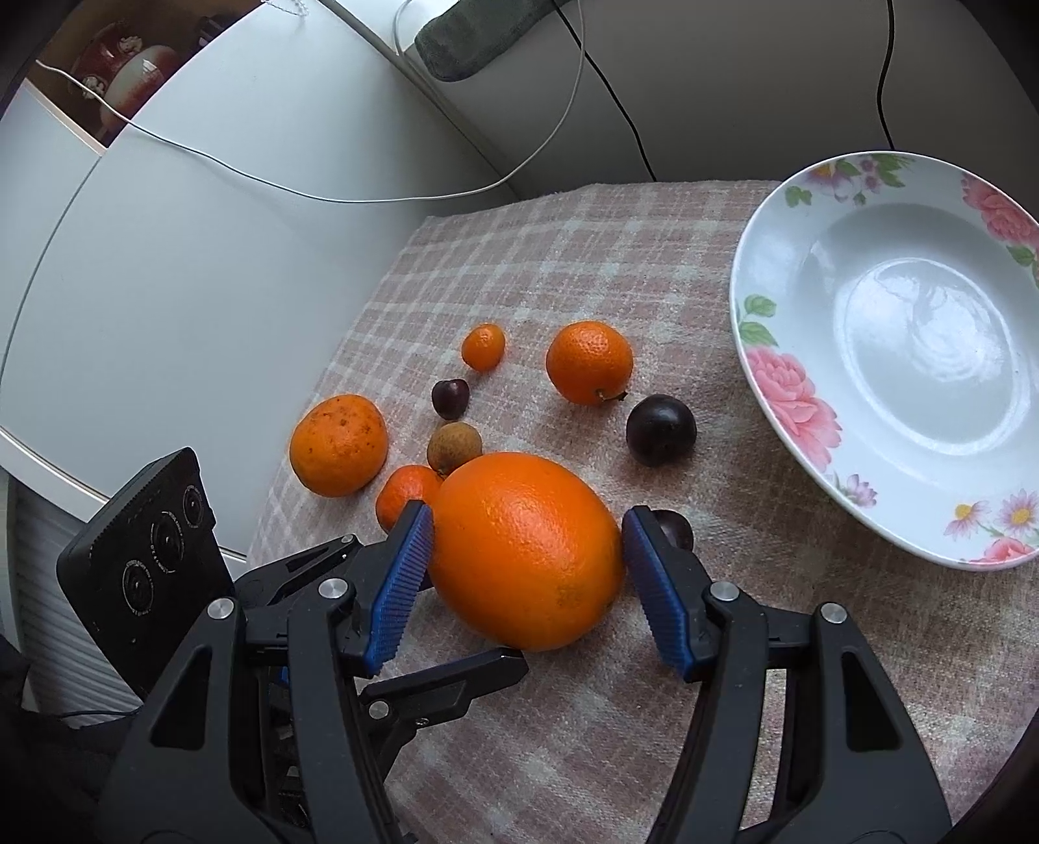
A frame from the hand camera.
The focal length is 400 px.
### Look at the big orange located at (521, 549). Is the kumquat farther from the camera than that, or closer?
farther

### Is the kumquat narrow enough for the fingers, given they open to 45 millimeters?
Yes.

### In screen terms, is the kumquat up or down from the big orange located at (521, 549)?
up

